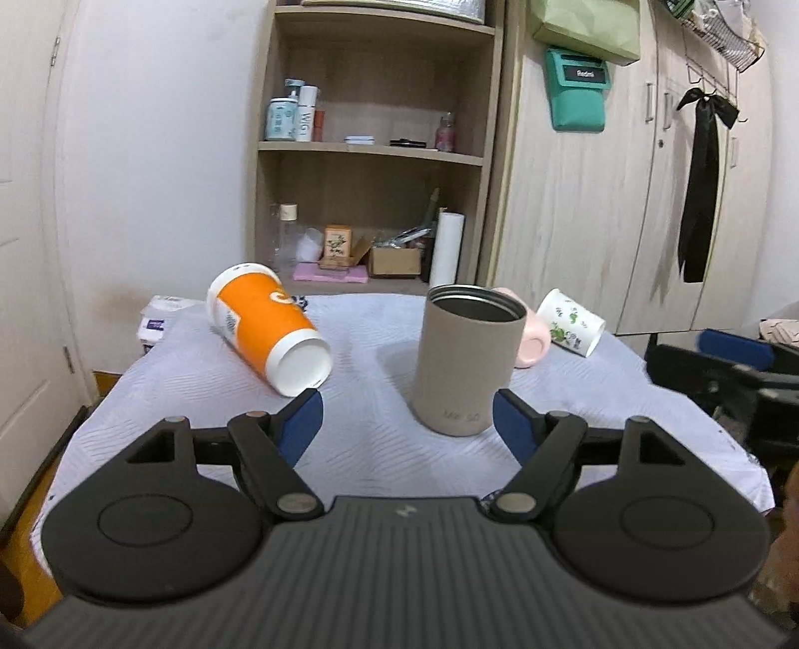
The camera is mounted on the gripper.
From the viewpoint of the camera, is the orange paper cup seen at <267, 327> to the right or left of the beige metal tumbler seen at <467, 357>?
Answer: left
Is the beige metal tumbler seen at <467, 357> too big across to fit between gripper fingers set to 9.7 centimetres? Yes or no?
Answer: no
